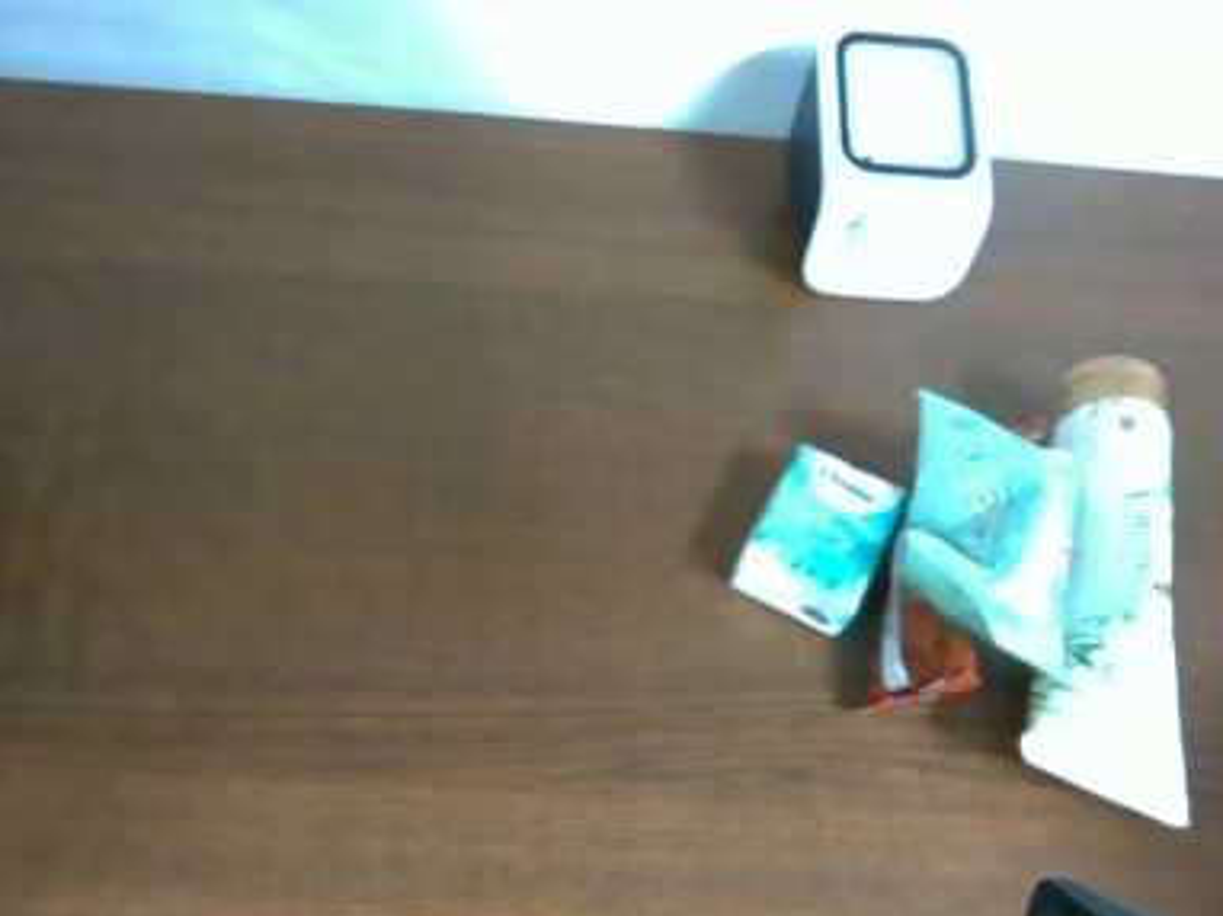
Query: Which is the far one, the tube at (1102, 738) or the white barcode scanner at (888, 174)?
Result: white barcode scanner
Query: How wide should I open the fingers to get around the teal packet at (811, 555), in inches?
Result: 2.0
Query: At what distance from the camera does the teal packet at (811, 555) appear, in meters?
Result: 0.439
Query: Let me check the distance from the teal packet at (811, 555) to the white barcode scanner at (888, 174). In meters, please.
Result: 0.225
